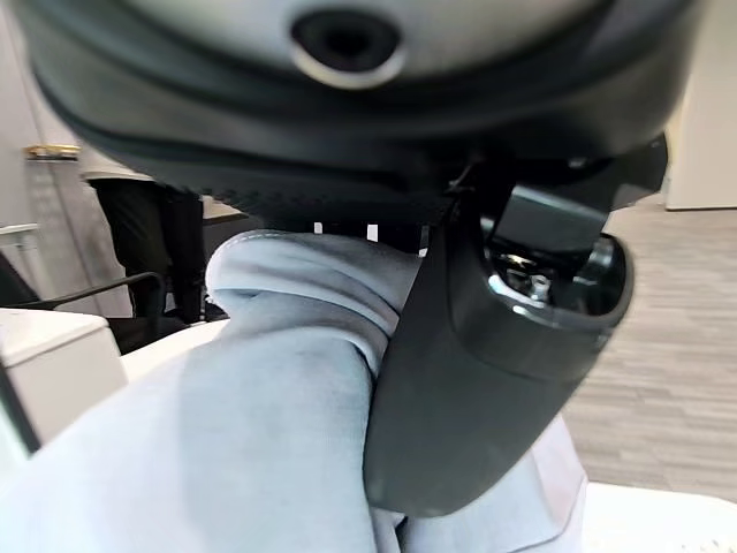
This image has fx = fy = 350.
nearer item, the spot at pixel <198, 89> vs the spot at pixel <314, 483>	the spot at pixel <198, 89>
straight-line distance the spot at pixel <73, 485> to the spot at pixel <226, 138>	8 centimeters
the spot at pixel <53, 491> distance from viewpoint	7 centimeters
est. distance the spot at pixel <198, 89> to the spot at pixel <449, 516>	13 centimeters
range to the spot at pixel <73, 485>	8 centimeters
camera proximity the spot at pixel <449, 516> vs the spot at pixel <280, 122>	the spot at pixel <280, 122>
